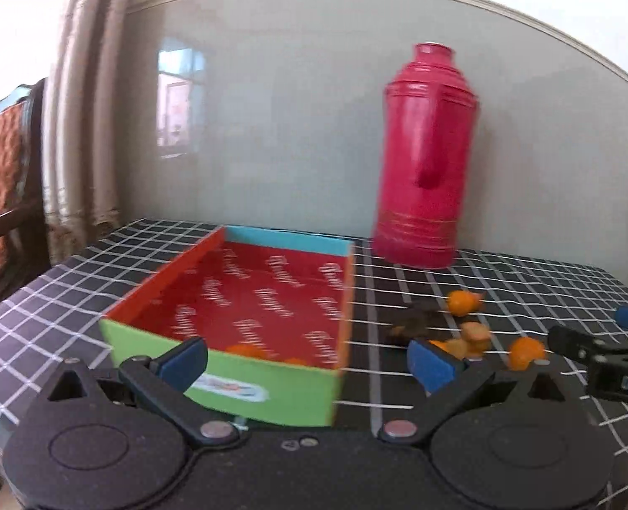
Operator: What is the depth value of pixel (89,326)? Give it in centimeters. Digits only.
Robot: 24.7
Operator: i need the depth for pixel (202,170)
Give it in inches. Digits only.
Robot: 23.8
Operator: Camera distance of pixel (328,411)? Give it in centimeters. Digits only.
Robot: 16.9
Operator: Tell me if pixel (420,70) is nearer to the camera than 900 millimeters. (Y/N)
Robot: Y
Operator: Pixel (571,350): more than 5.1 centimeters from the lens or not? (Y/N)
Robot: Y
